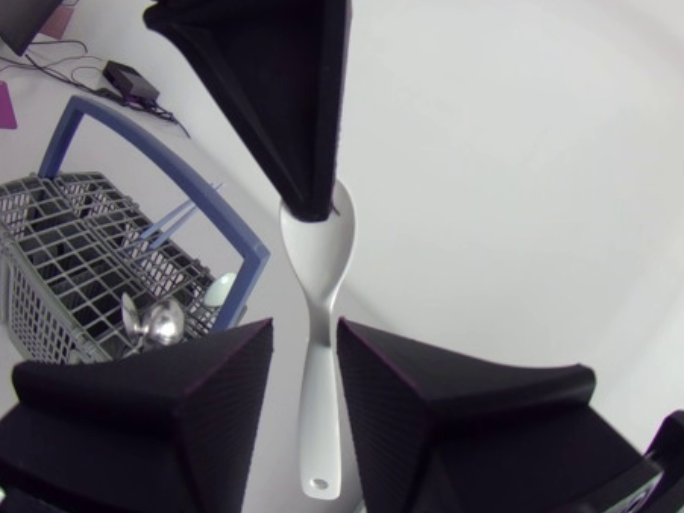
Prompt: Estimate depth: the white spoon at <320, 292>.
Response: Estimated at 11.8 centimetres.

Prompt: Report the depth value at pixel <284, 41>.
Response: Its depth is about 8.0 centimetres.

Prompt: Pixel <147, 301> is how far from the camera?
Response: 22.2 centimetres from the camera.

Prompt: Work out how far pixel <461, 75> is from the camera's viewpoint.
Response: About 66.3 centimetres.

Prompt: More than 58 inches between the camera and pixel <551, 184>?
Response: no

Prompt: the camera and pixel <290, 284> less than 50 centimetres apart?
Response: no

